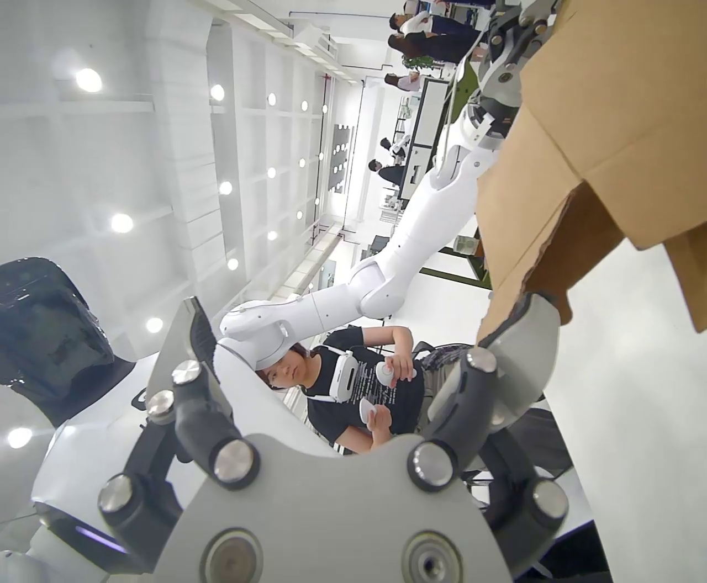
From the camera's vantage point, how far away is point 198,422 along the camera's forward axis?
0.063m

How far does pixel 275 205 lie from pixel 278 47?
3.068 metres

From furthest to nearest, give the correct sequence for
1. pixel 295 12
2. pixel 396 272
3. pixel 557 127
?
pixel 295 12 > pixel 396 272 > pixel 557 127

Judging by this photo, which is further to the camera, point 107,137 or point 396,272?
point 107,137

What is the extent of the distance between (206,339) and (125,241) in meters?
4.895

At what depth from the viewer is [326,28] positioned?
4.520m

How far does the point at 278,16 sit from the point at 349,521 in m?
6.510

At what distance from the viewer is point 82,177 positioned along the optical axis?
321.7 cm

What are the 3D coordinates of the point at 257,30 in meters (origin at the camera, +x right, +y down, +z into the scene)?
(-1.449, -4.377, 4.391)

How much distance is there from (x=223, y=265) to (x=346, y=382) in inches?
197.72

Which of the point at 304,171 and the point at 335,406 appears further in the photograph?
the point at 304,171

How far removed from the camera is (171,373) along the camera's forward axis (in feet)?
0.274

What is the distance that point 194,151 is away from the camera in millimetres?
4183

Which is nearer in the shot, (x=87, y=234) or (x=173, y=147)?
(x=87, y=234)

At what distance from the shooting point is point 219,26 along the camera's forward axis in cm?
403.2

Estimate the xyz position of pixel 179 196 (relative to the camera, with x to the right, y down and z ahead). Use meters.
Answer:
(-2.575, -1.317, 4.161)

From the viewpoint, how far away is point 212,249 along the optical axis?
4878 millimetres

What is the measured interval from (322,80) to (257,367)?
7762mm

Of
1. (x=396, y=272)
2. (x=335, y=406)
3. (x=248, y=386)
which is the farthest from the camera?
(x=335, y=406)

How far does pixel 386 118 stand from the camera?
608.0 cm

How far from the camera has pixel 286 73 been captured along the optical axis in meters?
5.317

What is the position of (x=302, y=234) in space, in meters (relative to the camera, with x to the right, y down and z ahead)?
(-1.027, -1.179, 7.114)

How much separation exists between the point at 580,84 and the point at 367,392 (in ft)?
2.894
